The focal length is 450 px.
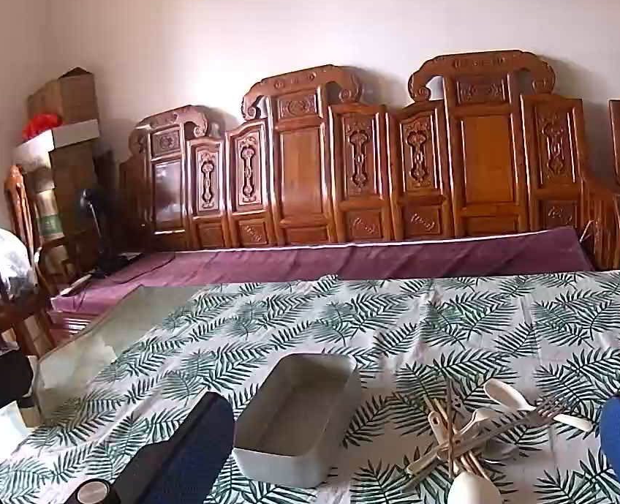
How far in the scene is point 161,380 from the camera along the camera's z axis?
761 millimetres

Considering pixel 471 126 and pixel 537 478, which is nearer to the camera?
pixel 537 478

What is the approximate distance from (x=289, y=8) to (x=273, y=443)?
163.9 cm

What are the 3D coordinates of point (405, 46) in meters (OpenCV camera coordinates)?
(0.317, -0.761, 1.516)

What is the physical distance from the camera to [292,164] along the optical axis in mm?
1757

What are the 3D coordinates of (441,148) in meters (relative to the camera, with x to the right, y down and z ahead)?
(0.451, -0.368, 1.502)

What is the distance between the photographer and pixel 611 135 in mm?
1249

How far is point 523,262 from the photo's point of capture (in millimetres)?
1171

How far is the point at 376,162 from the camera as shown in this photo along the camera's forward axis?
1609 mm

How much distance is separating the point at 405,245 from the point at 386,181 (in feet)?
0.85

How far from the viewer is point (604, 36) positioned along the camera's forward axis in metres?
1.20

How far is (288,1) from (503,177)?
110.4 centimetres

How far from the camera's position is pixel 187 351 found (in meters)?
0.85

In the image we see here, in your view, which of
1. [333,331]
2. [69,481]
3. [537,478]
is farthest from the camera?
[333,331]

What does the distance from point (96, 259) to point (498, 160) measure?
69.77 inches

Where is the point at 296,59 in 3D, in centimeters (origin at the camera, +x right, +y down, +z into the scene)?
(-8.4, -76.6, 170.2)

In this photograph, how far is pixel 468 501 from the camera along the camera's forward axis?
373 millimetres

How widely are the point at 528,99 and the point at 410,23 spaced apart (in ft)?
1.70

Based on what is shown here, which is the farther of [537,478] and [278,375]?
[278,375]

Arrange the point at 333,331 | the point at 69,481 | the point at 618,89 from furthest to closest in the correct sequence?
the point at 618,89 → the point at 333,331 → the point at 69,481

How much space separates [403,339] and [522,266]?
605 mm

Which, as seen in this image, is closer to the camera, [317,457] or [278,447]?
[317,457]

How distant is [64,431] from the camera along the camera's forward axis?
25.80 inches
